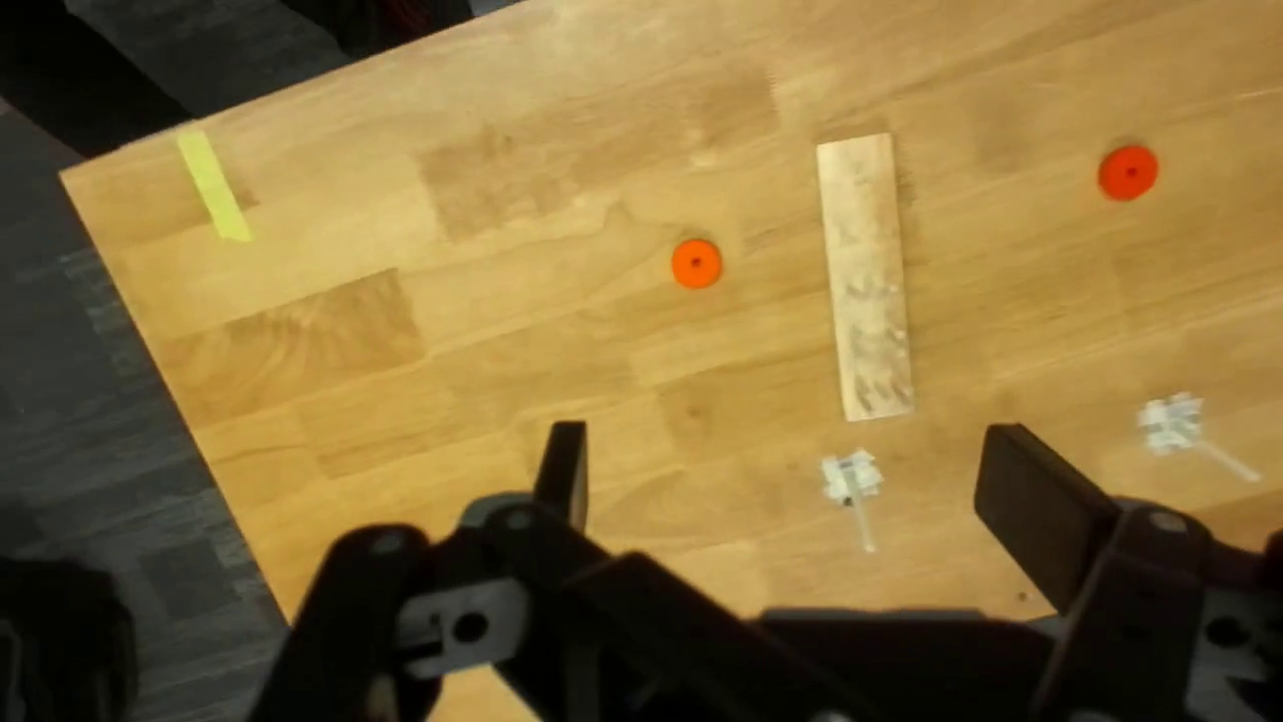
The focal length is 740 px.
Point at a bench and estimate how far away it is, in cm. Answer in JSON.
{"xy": [501, 351], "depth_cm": 60.0}
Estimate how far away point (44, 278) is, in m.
1.36
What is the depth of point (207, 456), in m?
0.64
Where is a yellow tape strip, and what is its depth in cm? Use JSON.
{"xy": [214, 189], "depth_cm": 57.7}
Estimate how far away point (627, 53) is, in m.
0.53
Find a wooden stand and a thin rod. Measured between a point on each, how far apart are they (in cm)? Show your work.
Wooden stand: at (864, 231), depth ~ 54.7 cm
Thin rod: at (863, 526), depth ~ 62.2 cm
Gap across the image ~ 23.8 cm
Depth gap = 62.2 - 54.7 = 7.5 cm
Total distance = sqrt(gap across the image**2 + depth gap**2) = sqrt(23.8**2 + 7.5**2) = 25.0 cm
